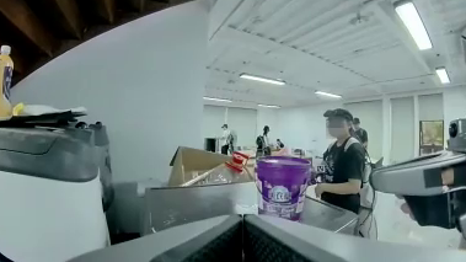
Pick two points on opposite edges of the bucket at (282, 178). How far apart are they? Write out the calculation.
True size ≈ 12.8 cm
Opposite edges: (258, 188), (305, 188)
Size in the image = 305 - 258 = 47 px
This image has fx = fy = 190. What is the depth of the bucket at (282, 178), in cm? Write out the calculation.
Depth = focal length * true size / size in the image = 190 * 12.8 / 47 = 51.7 cm
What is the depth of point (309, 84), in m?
4.902
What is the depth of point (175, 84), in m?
1.603
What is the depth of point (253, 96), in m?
5.060
